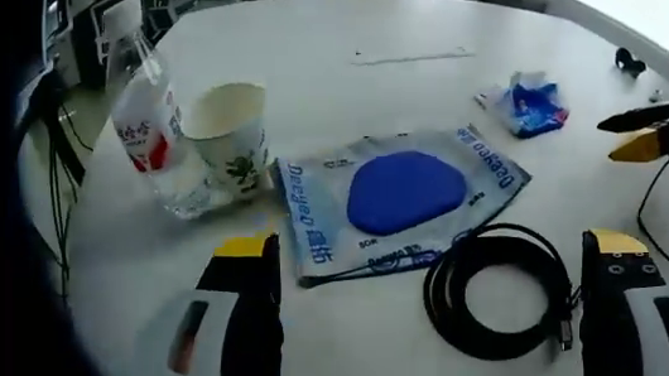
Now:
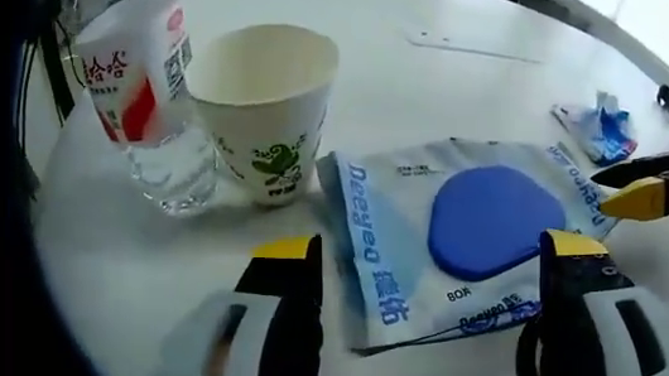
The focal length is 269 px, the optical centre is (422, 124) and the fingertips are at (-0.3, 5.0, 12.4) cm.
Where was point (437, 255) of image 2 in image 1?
[353, 219]
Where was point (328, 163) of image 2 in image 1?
[275, 166]
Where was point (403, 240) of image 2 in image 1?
[329, 210]
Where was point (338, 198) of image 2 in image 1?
[281, 187]
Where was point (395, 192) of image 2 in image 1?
[324, 179]
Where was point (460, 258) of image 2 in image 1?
[371, 220]
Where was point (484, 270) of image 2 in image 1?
[390, 227]
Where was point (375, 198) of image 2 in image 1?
[309, 185]
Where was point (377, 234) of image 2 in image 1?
[311, 208]
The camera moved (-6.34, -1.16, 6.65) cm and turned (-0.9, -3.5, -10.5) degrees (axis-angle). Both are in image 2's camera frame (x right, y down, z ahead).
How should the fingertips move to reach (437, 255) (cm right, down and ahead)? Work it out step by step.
In image 1: (353, 219)
Lens distortion: too large to triangulate
Depth: about 13.3 cm
Right of the camera: about 0.8 cm
Down from the camera: about 7.1 cm
Offset = (right, down, depth) - fingertips = (0.8, 7.1, 13.3) - (-0.3, 5.0, 12.4) = (1.1, 2.1, 0.9) cm
If I closed now, would that point be between the fingertips? no
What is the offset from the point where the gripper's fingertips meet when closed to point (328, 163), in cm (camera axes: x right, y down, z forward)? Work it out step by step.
In image 1: (275, 166)
Lens distortion: too large to triangulate
Depth: about 14.0 cm
Right of the camera: about -5.2 cm
Down from the camera: about 2.1 cm
Offset = (right, down, depth) - fingertips = (-5.2, 2.1, 14.0) - (-0.3, 5.0, 12.4) = (-4.9, -2.9, 1.6) cm
If I closed now, would that point be between the fingertips? no
